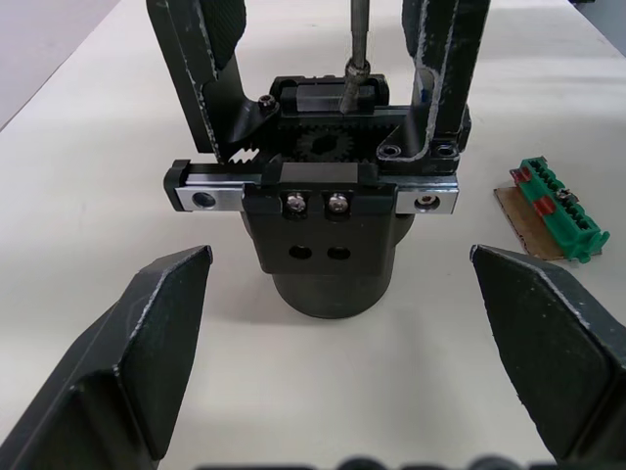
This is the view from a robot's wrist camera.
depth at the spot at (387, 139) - 0.096 m
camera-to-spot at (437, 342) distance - 0.128 m
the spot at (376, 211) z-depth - 0.080 m
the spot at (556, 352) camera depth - 0.068 m
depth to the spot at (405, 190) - 0.092 m
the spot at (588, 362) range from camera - 0.060 m
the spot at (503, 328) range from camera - 0.087 m
